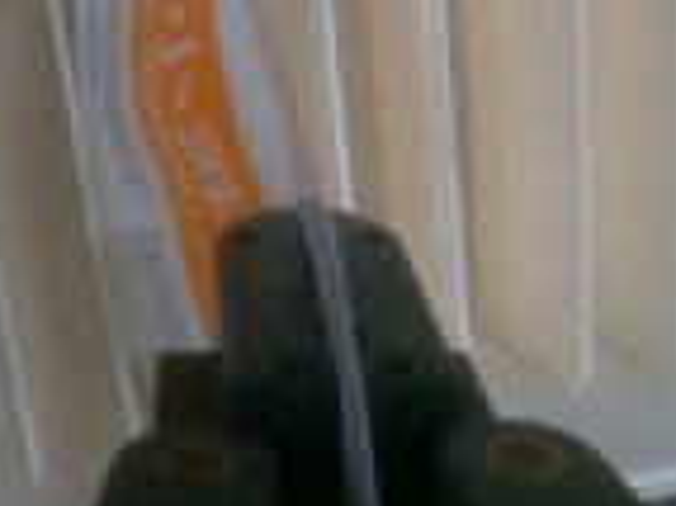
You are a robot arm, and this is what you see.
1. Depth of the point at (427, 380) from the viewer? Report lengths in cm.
8.3 cm
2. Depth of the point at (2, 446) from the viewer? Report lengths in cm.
26.3 cm
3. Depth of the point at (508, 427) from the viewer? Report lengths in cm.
7.9 cm
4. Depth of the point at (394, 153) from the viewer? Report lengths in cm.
28.4 cm
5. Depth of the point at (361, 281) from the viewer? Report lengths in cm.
9.6 cm
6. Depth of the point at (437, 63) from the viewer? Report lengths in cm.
27.3 cm
